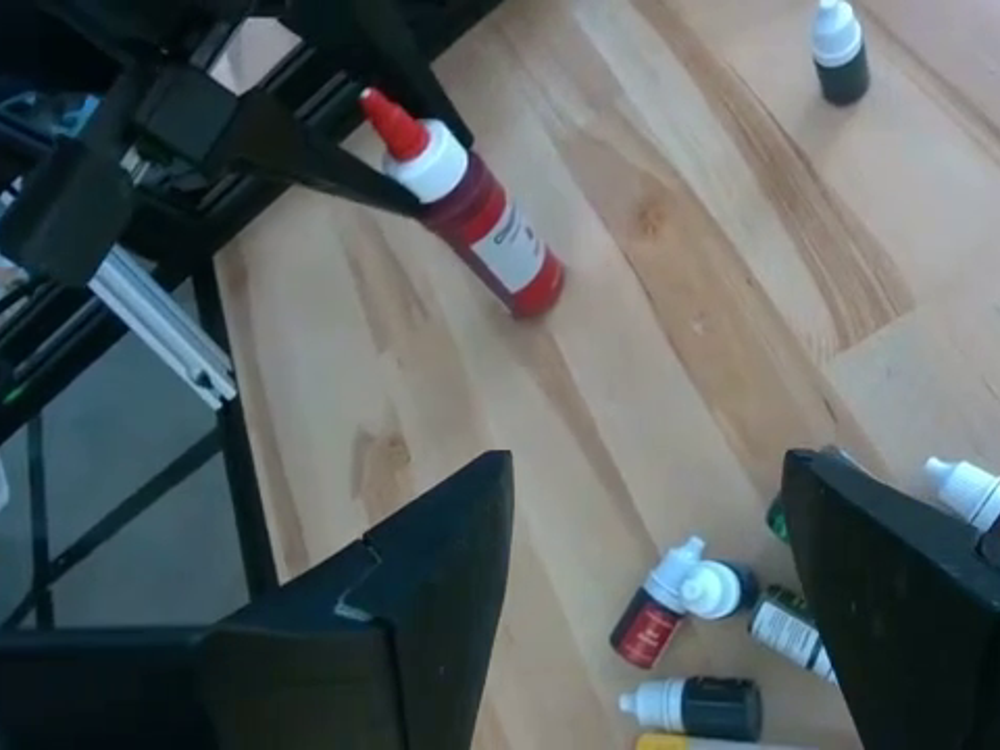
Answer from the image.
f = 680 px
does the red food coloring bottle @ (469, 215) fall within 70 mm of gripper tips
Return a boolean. false
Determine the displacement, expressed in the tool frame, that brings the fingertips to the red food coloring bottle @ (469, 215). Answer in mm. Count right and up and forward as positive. (-58, 23, 157)
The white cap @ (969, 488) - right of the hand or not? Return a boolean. true
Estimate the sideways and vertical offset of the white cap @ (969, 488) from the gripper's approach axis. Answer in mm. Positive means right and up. (101, -48)
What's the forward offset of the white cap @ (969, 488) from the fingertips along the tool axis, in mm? 84
